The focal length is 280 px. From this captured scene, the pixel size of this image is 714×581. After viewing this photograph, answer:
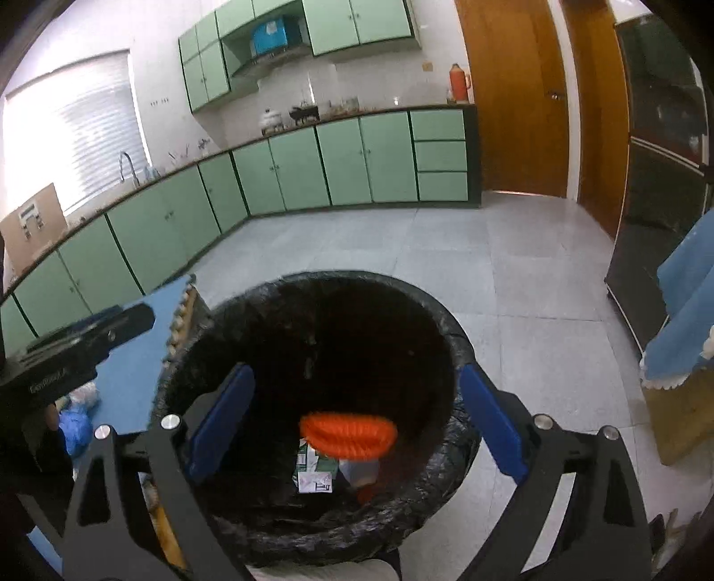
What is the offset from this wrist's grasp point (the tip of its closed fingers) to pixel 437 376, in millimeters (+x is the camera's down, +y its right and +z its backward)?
(41, 72, -112)

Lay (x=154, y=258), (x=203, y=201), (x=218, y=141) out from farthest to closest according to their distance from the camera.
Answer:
(x=218, y=141), (x=203, y=201), (x=154, y=258)

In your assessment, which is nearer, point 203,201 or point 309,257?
point 309,257

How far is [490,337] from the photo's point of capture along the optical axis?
0.853 metres

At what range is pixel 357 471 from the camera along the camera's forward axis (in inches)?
12.57

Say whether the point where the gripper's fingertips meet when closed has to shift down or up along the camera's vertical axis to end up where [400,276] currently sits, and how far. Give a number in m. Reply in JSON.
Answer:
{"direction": "up", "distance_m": 0.113}

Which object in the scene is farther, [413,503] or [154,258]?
[154,258]

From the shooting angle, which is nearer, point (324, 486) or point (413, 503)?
point (413, 503)

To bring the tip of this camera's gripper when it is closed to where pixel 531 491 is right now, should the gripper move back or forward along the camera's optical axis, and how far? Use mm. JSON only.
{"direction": "back", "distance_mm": 88}

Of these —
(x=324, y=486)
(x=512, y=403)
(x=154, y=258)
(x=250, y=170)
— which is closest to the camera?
(x=512, y=403)

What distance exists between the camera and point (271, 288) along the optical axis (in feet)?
1.154

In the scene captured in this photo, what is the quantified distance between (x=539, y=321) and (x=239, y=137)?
3149mm

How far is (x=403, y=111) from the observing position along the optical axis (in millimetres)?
1515

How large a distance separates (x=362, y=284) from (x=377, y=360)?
106 millimetres

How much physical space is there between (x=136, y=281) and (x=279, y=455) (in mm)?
1808

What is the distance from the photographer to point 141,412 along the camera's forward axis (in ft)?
0.715

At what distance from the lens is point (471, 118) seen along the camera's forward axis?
4.560 ft

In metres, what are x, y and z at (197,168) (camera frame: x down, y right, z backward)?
(-1.014, -1.322, -1.786)

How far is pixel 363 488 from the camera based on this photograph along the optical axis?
0.303m

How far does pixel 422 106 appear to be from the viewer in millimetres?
1452

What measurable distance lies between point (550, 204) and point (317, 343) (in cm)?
220.3

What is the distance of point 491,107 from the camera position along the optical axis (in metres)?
1.646

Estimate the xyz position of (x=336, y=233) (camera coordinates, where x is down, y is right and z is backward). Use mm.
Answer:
(-398, -154, -1794)

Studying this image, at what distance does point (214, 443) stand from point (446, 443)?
14.2 centimetres

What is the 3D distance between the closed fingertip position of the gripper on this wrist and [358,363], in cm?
26.6

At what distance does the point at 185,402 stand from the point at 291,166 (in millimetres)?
2145

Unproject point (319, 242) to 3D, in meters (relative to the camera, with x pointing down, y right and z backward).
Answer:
(-0.317, -0.253, -1.705)
